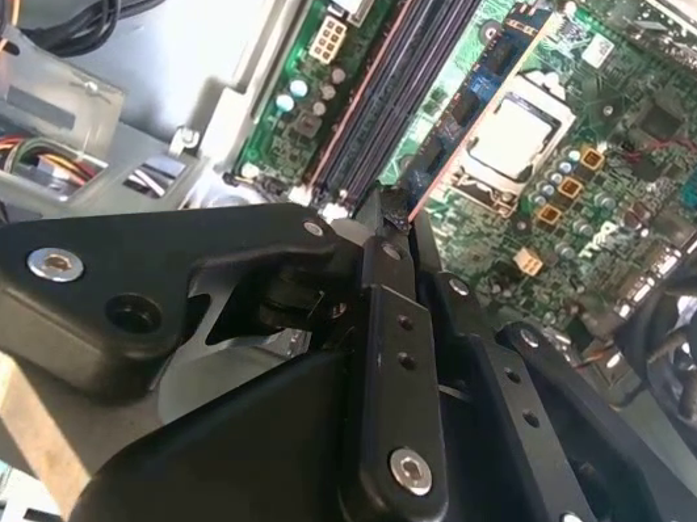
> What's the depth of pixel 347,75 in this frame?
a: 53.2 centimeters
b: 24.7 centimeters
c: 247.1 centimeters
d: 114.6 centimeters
b
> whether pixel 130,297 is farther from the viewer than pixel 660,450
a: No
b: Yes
a
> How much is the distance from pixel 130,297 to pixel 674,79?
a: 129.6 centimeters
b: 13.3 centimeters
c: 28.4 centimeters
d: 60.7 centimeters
c
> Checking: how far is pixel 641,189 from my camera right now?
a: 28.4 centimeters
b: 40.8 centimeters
a
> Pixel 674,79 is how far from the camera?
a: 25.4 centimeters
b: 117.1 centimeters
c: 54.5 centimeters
a
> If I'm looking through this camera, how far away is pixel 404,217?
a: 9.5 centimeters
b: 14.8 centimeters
b
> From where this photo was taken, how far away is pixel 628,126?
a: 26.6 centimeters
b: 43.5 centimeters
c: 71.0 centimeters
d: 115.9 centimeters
a
